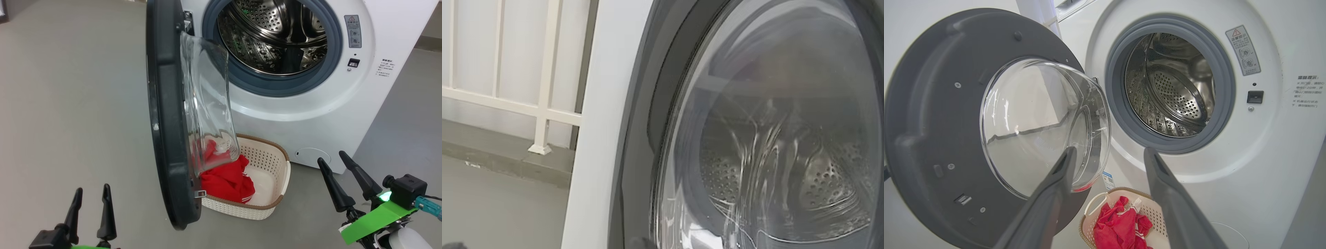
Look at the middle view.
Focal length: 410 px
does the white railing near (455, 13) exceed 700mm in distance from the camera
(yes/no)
yes
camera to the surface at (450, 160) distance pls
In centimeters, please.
That's 132.2cm.
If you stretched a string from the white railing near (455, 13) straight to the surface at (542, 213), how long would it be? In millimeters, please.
Looks like 674mm.
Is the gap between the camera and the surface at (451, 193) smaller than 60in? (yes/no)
yes
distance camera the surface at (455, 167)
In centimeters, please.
The surface at (455, 167) sits about 128.1cm away.
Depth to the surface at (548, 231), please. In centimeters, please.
Close to 104.3cm.
